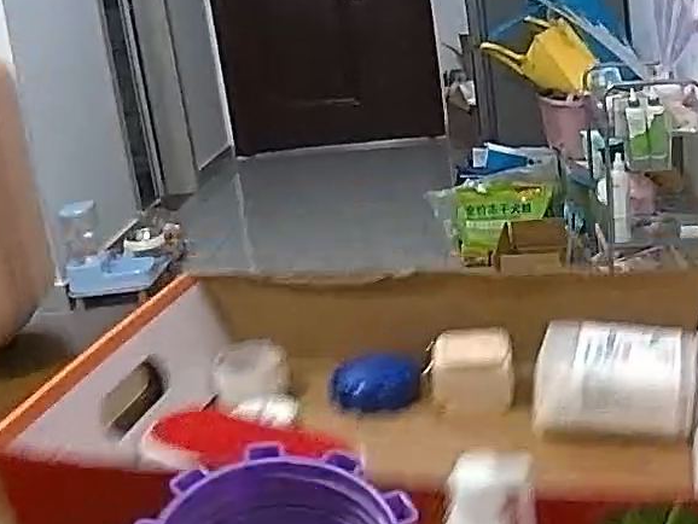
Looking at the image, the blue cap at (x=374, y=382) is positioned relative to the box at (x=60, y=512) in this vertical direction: up.
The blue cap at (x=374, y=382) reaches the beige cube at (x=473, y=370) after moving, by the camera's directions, 0.05 meters to the right, 0.01 meters up and 0.03 meters back.
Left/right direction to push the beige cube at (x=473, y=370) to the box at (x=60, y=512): left.
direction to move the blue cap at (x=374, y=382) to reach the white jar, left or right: right
